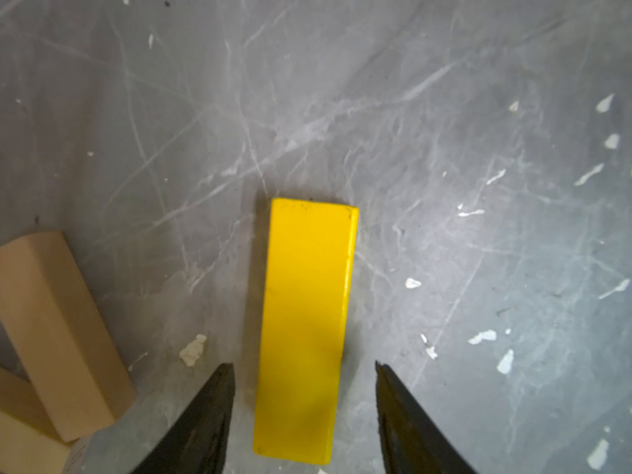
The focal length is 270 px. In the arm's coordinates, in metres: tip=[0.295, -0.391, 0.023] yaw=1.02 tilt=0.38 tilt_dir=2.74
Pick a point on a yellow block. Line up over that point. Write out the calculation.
Yellow block: pixel (313, 229)
Going straight down, the gripper lands at: (299, 379)
Gap right in the picture ≈ 0.005 m
Gap up in the picture ≈ 0.051 m
Picture right, in the arm's axes = (cos(yaw), sin(yaw)) = (cos(1.02), sin(1.02)) = (0.523, 0.852)
Picture up, in the arm's axes = (-sin(yaw), cos(yaw)) = (-0.852, 0.523)
Move = gap right × picture right + gap up × picture up = 0.005 × (0.523, 0.852) + 0.051 × (-0.852, 0.523) = (-0.041, 0.031) m
New position = tip + move = (0.295, -0.391) + (-0.041, 0.031) = (0.254, -0.360) m
Length of the move = √((-0.041)² + 0.031²) = 0.051 m
Lined up to begin with (within 0.02 m)? 0.051 ≥ 0.02, so no
